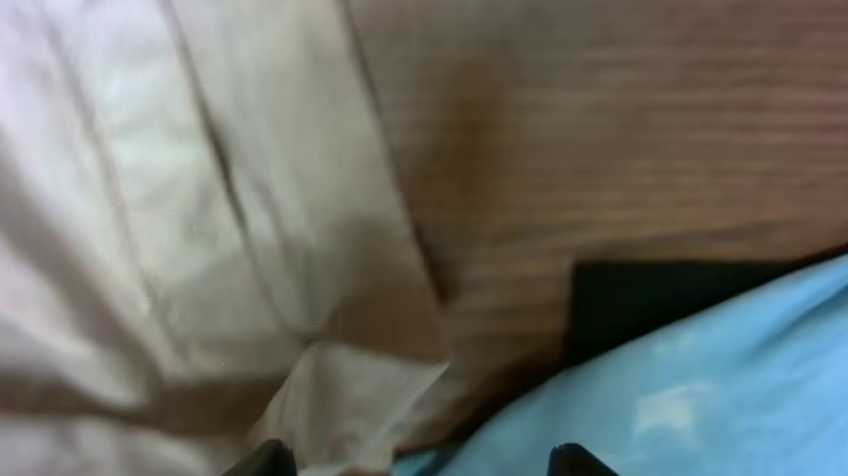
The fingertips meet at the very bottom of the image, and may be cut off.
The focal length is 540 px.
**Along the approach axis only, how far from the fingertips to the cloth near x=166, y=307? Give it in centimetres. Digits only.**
6.7

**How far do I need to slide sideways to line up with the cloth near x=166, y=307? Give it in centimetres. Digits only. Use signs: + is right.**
-7.5

